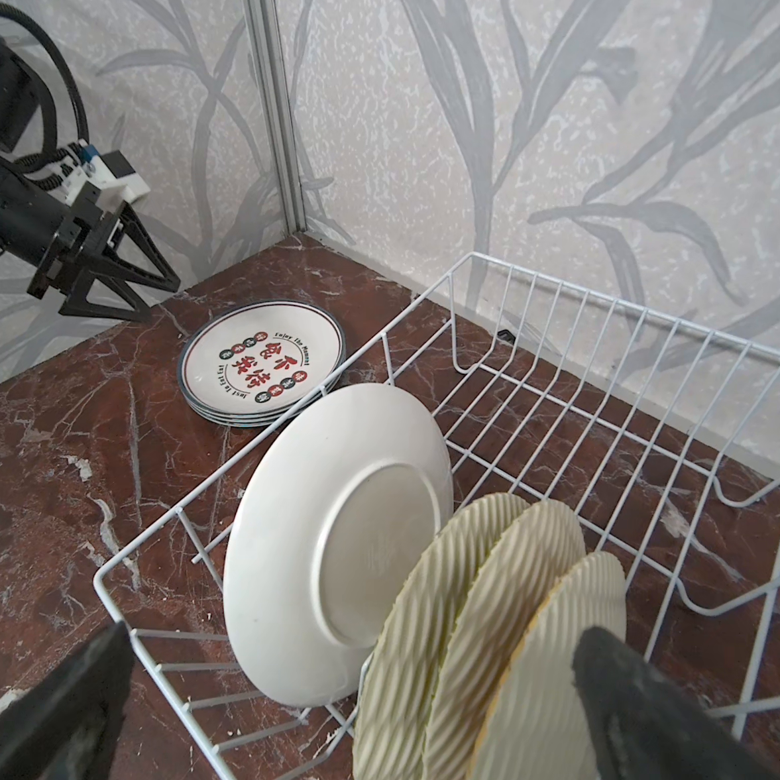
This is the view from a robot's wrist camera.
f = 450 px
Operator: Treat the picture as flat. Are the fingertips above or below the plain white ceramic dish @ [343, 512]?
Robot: below
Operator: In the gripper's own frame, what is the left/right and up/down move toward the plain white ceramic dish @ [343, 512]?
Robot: left: 5 millimetres, then down: 90 millimetres
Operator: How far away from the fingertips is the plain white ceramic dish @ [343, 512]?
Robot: approx. 169 millimetres
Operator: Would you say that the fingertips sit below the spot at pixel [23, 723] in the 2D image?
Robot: no
